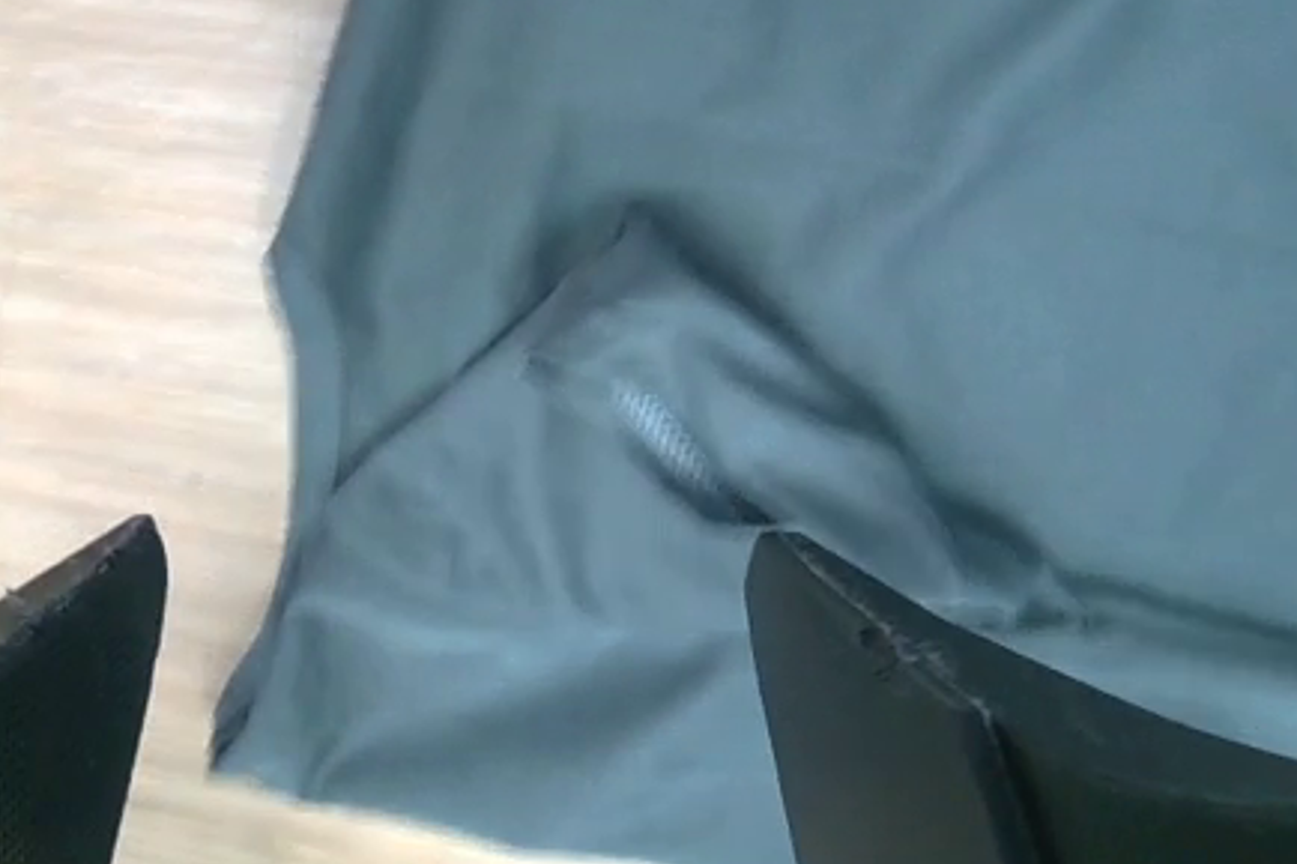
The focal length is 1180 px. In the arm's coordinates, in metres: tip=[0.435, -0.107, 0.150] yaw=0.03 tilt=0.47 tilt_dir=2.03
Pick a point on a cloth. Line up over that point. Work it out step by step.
Cloth: at (978, 34)
Going straight down, the gripper lands at: (590, 228)
Error right in the image ≈ 0.076 m
Error up in the image ≈ 0.047 m
Image right, in the arm's axes = (cos(yaw), sin(yaw)) = (cos(0.03), sin(0.03)) = (1.000, 0.030)
Image up, in the arm's axes = (-sin(yaw), cos(yaw)) = (-0.030, 1.000)
Move = error right × image right + error up × image up = 0.076 × (1.000, 0.030) + 0.047 × (-0.030, 1.000) = (0.075, 0.049) m
New position = tip + move = (0.435, -0.107) + (0.075, 0.049) = (0.510, -0.058) m
Distance to move = √(0.075² + 0.049²) = 0.090 m
Lined up before moving (within 0.02 m)? 0.090 ≥ 0.02, so no
